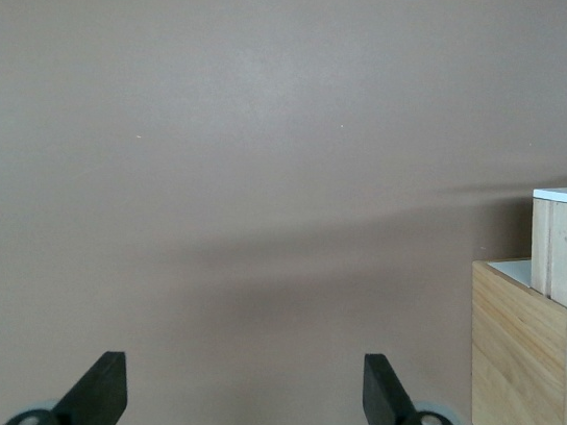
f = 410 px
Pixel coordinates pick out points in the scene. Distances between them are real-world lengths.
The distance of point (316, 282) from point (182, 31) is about 39.0 cm.
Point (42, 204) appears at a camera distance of 56.2 cm.
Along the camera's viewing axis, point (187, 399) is 61.5 cm out.
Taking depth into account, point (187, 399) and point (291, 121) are 44.5 cm apart.
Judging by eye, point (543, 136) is 55.8 cm from the camera.
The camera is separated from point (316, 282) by 58.6 cm.
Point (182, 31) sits 52.7 cm from the camera.
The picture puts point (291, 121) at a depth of 54.8 cm.
